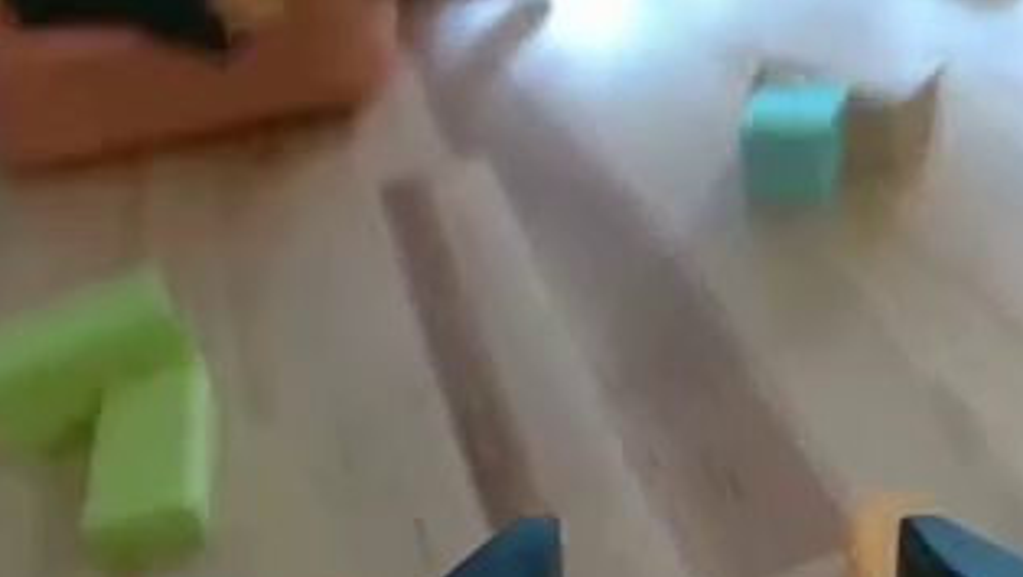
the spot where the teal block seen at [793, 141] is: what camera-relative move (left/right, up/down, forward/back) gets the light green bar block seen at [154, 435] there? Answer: Right by 18.6 cm, then up by 9.4 cm, then forward by 5.6 cm
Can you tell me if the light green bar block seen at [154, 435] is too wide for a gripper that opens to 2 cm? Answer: Yes
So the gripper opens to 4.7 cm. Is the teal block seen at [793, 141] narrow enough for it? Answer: Yes
